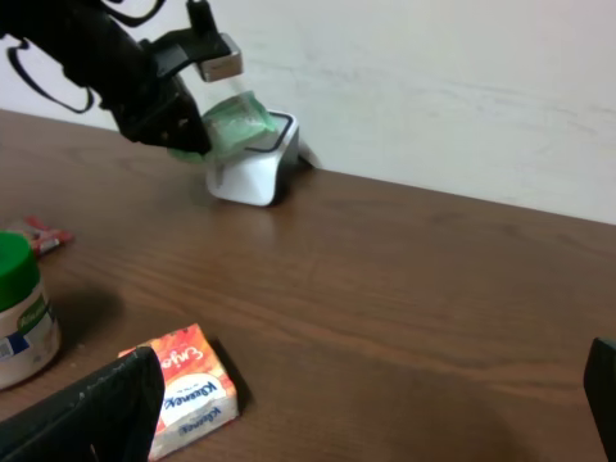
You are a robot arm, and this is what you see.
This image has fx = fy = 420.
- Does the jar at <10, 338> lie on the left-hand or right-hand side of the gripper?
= left
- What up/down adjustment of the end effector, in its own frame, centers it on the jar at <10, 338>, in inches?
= down: 3.5
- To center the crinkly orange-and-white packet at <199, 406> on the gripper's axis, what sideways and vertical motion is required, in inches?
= left: 3.8; down: 4.7
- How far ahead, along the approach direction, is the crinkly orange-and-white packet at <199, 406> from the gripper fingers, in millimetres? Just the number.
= 100
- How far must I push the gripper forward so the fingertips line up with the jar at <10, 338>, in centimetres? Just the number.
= 12.2
